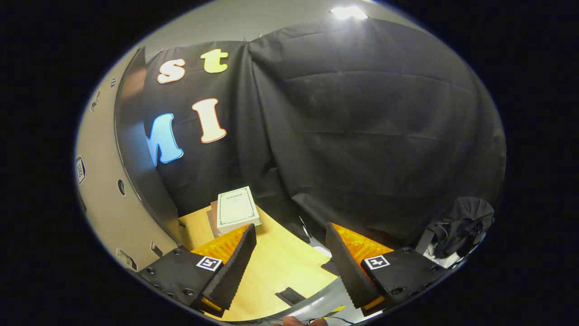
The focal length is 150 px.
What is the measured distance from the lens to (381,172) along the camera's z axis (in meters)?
0.598

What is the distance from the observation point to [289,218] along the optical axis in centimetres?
104.6

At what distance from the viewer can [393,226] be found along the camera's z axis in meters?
0.622

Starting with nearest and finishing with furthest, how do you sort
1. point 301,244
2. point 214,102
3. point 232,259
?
1. point 232,259
2. point 301,244
3. point 214,102

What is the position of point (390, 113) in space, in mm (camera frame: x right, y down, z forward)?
(438, -260, 475)

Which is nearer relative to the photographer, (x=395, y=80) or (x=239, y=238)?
(x=239, y=238)

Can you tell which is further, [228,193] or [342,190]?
[342,190]

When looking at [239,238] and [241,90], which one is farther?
[241,90]

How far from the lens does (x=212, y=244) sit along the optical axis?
0.091 meters

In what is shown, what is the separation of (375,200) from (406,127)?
1.461 ft

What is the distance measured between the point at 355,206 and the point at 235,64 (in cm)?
135.8

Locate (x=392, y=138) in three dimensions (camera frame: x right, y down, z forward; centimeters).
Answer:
(45.8, -14.0, 51.2)

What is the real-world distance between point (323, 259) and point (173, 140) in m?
0.950

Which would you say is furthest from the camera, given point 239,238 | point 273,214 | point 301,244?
point 273,214

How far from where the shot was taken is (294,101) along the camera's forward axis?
0.728 m

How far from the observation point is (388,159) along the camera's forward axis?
1.825ft

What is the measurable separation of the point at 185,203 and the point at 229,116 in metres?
0.674

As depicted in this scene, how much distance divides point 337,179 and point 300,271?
1.810 feet

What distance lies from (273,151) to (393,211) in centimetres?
81.1

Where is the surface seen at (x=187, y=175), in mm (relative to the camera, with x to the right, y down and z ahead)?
(-583, 57, 677)

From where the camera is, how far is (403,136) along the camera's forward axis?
474 mm

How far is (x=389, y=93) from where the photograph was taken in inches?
17.15

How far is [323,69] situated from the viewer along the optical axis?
1.842ft
